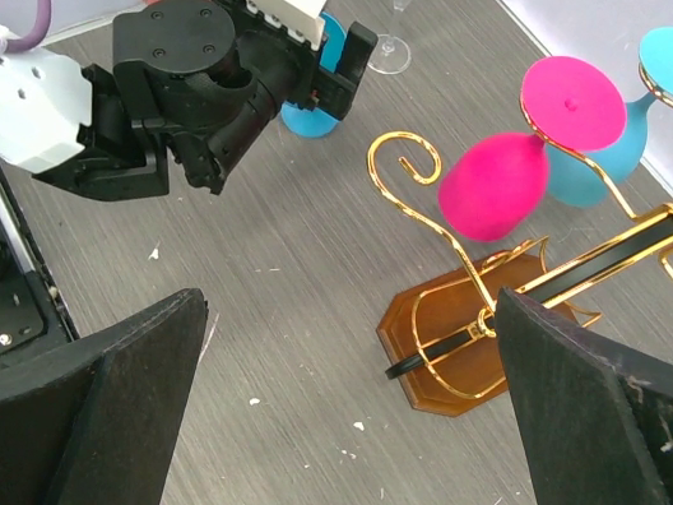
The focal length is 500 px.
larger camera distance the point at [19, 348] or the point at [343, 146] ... the point at [343, 146]
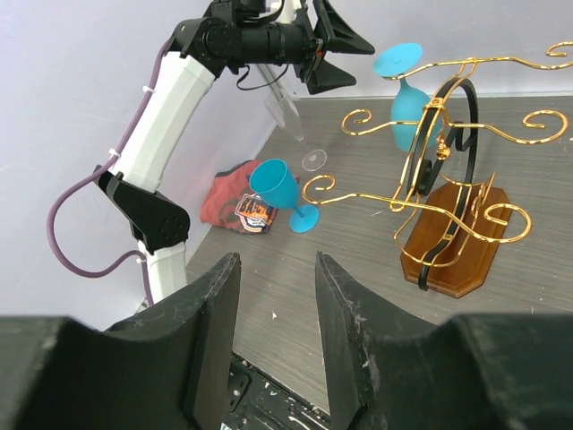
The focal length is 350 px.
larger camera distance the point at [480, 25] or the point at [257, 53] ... the point at [480, 25]
